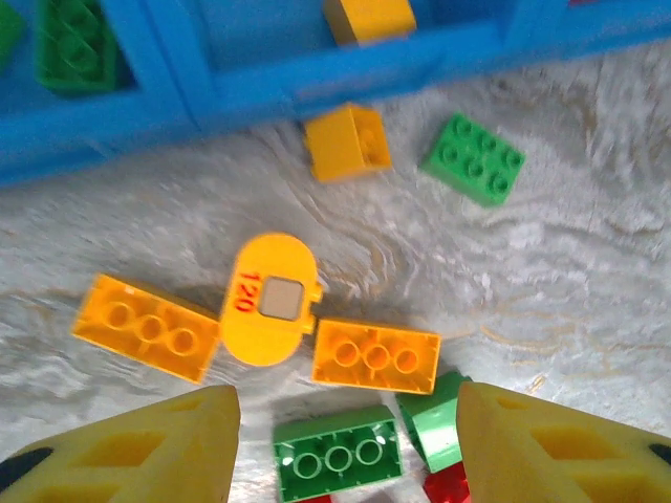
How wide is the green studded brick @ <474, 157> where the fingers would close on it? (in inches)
1.9
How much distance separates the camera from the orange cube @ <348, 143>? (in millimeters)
202
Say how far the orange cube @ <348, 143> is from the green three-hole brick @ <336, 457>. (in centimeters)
16.2
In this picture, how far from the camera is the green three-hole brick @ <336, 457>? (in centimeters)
21.4
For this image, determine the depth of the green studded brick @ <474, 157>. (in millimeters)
221
